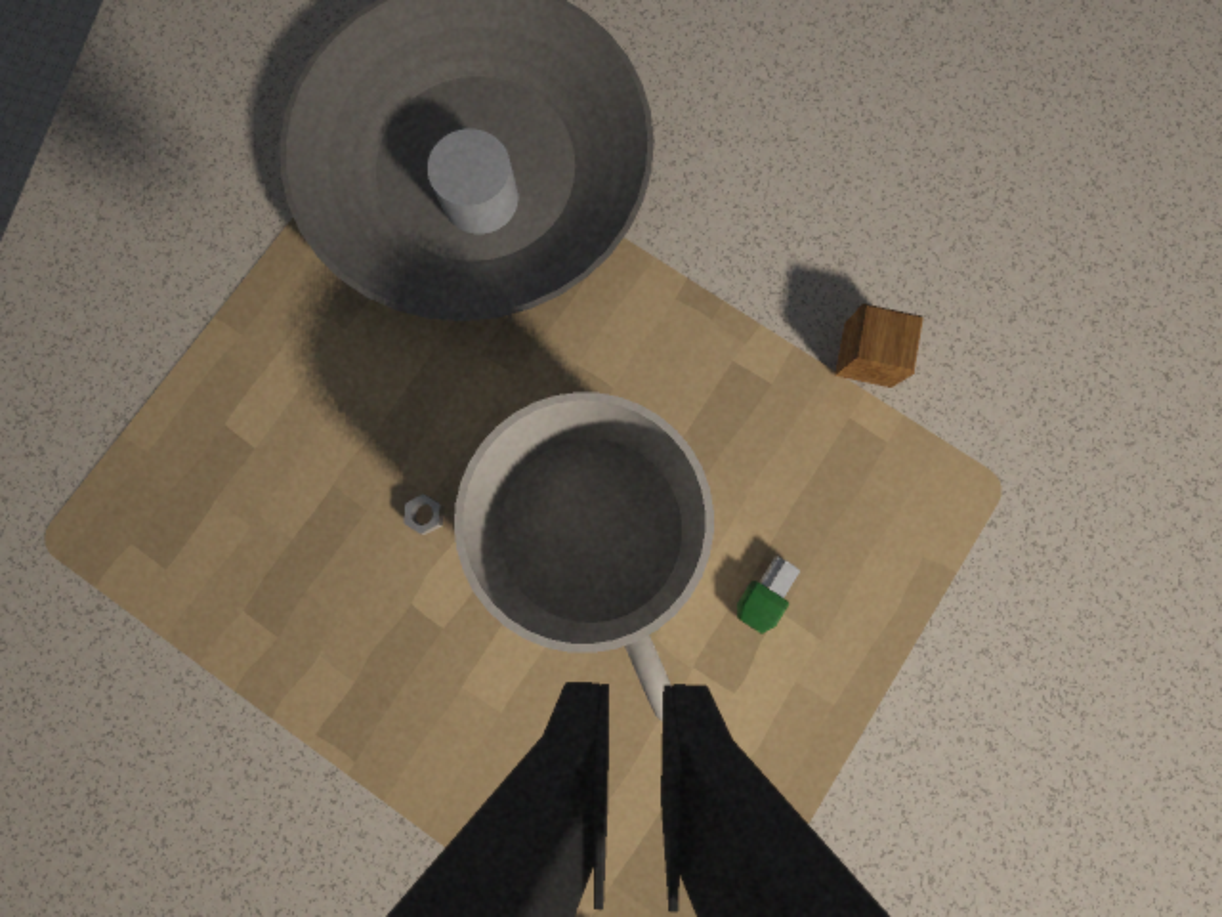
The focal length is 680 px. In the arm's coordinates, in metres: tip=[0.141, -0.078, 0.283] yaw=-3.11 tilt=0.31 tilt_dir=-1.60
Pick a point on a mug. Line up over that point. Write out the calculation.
Mug: at (587, 528)
Spot straight below the gripper: (620, 631)
Error right in the image ≈ -0.017 m
Error up in the image ≈ 0.047 m
Image right, in the arm's axes = (cos(yaw), sin(yaw)) = (cos(-3.11), sin(-3.11)) = (-1.000, -0.032)
Image up, in the arm's axes = (-sin(yaw), cos(yaw)) = (0.032, -1.000)
Move = error right × image right + error up × image up = -0.017 × (-1.000, -0.032) + 0.047 × (0.032, -1.000) = (0.019, -0.046) m
Goal = tip + move = (0.141, -0.078) + (0.019, -0.046) = (0.160, -0.124) m
Length of the move = √(0.019² + (-0.046)²) = 0.050 m
Lined up before moving (within 0.02 m)? 0.050 ≥ 0.02, so no
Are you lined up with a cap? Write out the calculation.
Cap: at (474, 180)
Spot straight below the gripper: (620, 631)
Error right in the image ≈ -0.071 m
Error up in the image ≈ 0.204 m
Image right, in the arm's axes = (cos(yaw), sin(yaw)) = (cos(-3.11), sin(-3.11)) = (-1.000, -0.032)
Image up, in the arm's axes = (-sin(yaw), cos(yaw)) = (0.032, -1.000)
Move = error right × image right + error up × image up = -0.071 × (-1.000, -0.032) + 0.204 × (0.032, -1.000) = (0.078, -0.202) m
Goal = tip + move = (0.141, -0.078) + (0.078, -0.202) = (0.219, -0.280) m
Length of the move = √(0.078² + (-0.202)²) = 0.217 m
Lined up (within 0.02 m)? 0.217 ≥ 0.02, so no
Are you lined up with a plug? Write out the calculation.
Plug: at (766, 597)
Spot straight below the gripper: (620, 631)
Error right in the image ≈ 0.066 m
Error up in the image ≈ 0.017 m
Image right, in the arm's axes = (cos(yaw), sin(yaw)) = (cos(-3.11), sin(-3.11)) = (-1.000, -0.032)
Image up, in the arm's axes = (-sin(yaw), cos(yaw)) = (0.032, -1.000)
Move = error right × image right + error up × image up = 0.066 × (-1.000, -0.032) + 0.017 × (0.032, -1.000) = (-0.065, -0.019) m
Goal = tip + move = (0.141, -0.078) + (-0.065, -0.019) = (0.076, -0.097) m
Length of the move = √((-0.065)² + (-0.019)²) = 0.068 m
Lined up (within 0.02 m)? 0.068 ≥ 0.02, so no
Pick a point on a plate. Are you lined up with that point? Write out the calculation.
Plate: at (434, 90)
Spot straight below the gripper: (620, 631)
Error right in the image ≈ -0.101 m
Error up in the image ≈ 0.270 m
Image right, in the arm's axes = (cos(yaw), sin(yaw)) = (cos(-3.11), sin(-3.11)) = (-1.000, -0.032)
Image up, in the arm's axes = (-sin(yaw), cos(yaw)) = (0.032, -1.000)
Move = error right × image right + error up × image up = -0.101 × (-1.000, -0.032) + 0.270 × (0.032, -1.000) = (0.110, -0.267) m
Goal = tip + move = (0.141, -0.078) + (0.110, -0.267) = (0.251, -0.345) m
Length of the move = √(0.110² + (-0.267)²) = 0.289 m
Lined up (within 0.02 m)? 0.289 ≥ 0.02, so no
